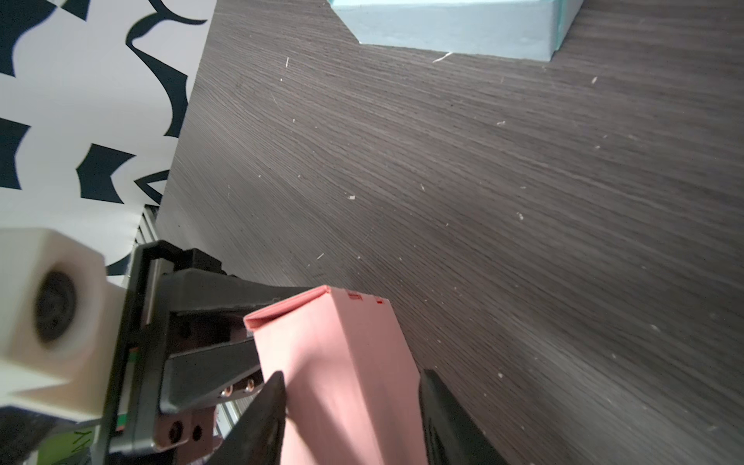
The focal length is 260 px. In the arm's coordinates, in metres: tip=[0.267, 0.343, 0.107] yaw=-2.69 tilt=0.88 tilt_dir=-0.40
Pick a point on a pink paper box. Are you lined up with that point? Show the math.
Pink paper box: pixel (329, 336)
Spot straight below the gripper: (352, 383)
Gap right in the picture ≈ -0.006 m
Gap up in the picture ≈ 0.016 m
Picture right, in the arm's axes = (cos(yaw), sin(yaw)) = (cos(-2.69), sin(-2.69)) = (-0.900, -0.436)
Picture up, in the arm's axes = (-sin(yaw), cos(yaw)) = (0.436, -0.900)
Move = gap right * picture right + gap up * picture up = -0.006 * (-0.900, -0.436) + 0.016 * (0.436, -0.900) = (0.012, -0.012) m
Goal = tip + move = (0.267, 0.343) + (0.012, -0.012) = (0.279, 0.331) m
Length of the move = sqrt(0.012^2 + (-0.012)^2) = 0.017 m
Lined up (within 0.02 m)? 0.017 < 0.02, so yes
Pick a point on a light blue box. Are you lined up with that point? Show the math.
Light blue box: pixel (502, 28)
Spot straight below the gripper: (352, 383)
Gap right in the picture ≈ 0.051 m
Gap up in the picture ≈ 0.156 m
Picture right, in the arm's axes = (cos(yaw), sin(yaw)) = (cos(-2.69), sin(-2.69)) = (-0.900, -0.436)
Picture up, in the arm's axes = (-sin(yaw), cos(yaw)) = (0.436, -0.900)
Move = gap right * picture right + gap up * picture up = 0.051 * (-0.900, -0.436) + 0.156 * (0.436, -0.900) = (0.022, -0.163) m
Goal = tip + move = (0.267, 0.343) + (0.022, -0.163) = (0.289, 0.180) m
Length of the move = sqrt(0.022^2 + (-0.163)^2) = 0.164 m
Lined up (within 0.02 m)? 0.164 >= 0.02, so no
